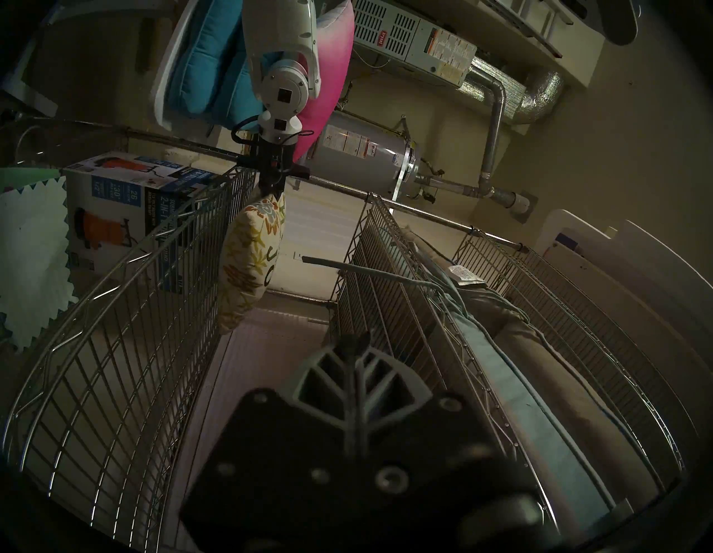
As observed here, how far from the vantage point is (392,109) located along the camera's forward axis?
8.374 feet

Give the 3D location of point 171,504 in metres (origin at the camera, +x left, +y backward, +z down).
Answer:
(0.405, -0.466, 0.524)

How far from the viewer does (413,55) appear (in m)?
1.778

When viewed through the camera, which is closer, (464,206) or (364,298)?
(364,298)

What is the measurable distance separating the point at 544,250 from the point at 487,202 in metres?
2.337

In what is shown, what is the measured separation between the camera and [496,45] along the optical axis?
201.0cm

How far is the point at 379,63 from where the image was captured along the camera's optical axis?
6.192 feet

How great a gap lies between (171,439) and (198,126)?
824 mm

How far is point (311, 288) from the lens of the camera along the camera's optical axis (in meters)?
1.179

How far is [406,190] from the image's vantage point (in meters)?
2.489

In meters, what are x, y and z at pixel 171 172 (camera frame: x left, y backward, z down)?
(0.409, -0.561, -0.217)

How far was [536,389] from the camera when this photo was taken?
33.7 cm

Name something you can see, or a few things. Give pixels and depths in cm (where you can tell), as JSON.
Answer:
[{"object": "wire tiers", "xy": [115, 347]}, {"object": "cushion", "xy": [247, 266], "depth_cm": 50.7}]

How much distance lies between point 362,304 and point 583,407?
1.634ft

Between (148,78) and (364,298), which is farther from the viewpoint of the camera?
(148,78)

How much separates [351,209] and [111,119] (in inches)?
67.06

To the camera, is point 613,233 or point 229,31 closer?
point 229,31

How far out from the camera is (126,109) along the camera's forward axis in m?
1.177
